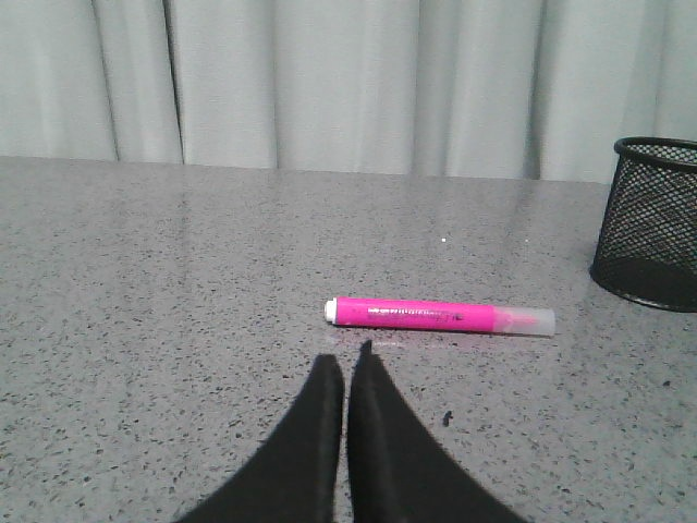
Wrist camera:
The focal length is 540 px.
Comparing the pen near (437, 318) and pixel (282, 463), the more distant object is the pen near (437, 318).
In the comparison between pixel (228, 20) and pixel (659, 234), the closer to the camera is pixel (659, 234).
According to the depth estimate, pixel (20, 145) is 591 mm from the camera.
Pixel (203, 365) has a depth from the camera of 271 mm.
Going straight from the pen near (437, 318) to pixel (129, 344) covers 169 mm.
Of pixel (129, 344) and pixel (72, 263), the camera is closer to pixel (129, 344).
